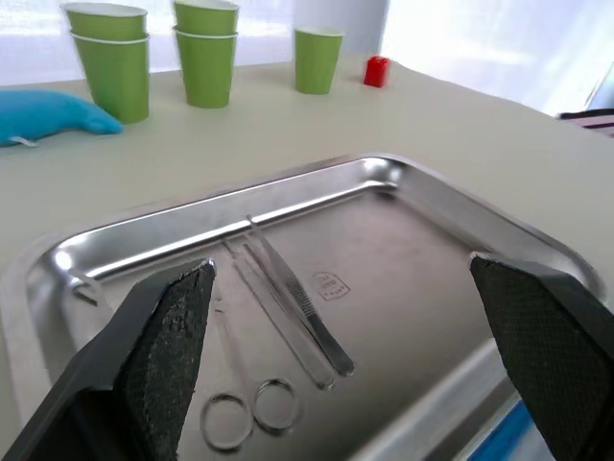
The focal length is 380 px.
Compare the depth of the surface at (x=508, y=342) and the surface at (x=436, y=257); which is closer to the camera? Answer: Closer: the surface at (x=508, y=342)
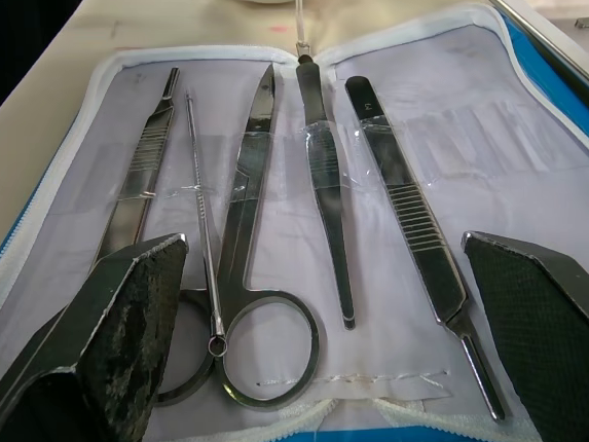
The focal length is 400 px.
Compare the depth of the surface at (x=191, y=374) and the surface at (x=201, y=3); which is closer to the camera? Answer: Closer: the surface at (x=191, y=374)
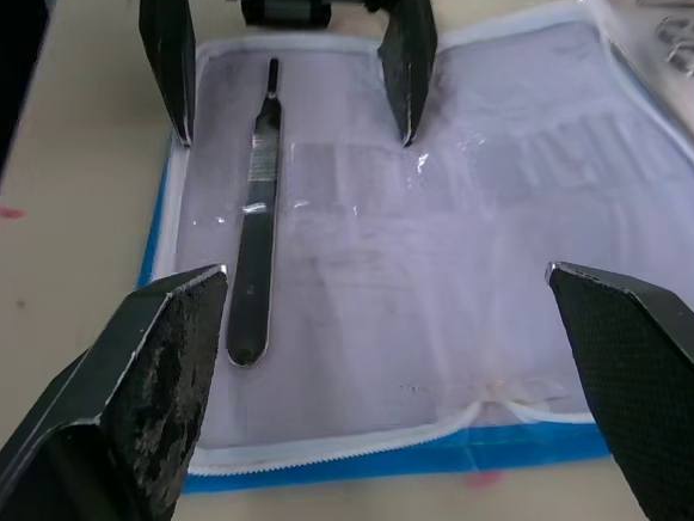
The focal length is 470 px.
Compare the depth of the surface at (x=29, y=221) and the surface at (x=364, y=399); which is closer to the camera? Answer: Closer: the surface at (x=364, y=399)
